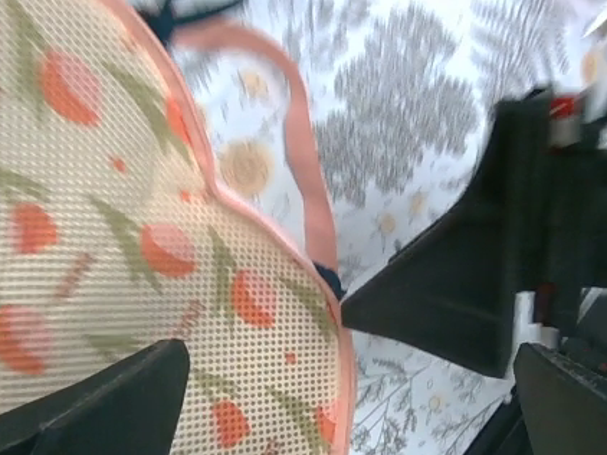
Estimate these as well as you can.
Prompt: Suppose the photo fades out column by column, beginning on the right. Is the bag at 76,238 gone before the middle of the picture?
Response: no

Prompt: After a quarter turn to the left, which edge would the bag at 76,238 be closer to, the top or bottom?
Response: bottom

